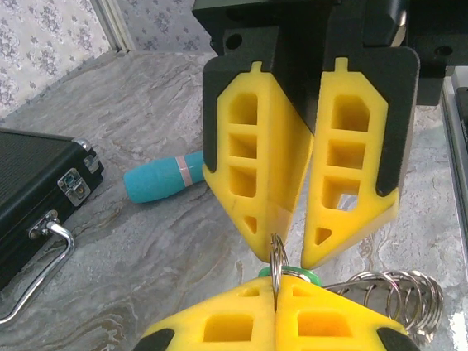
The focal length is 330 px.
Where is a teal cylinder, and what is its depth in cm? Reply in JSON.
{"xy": [164, 178], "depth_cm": 35.8}
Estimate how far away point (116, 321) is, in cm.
28.2
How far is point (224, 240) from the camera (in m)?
0.332
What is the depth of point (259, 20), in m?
0.110
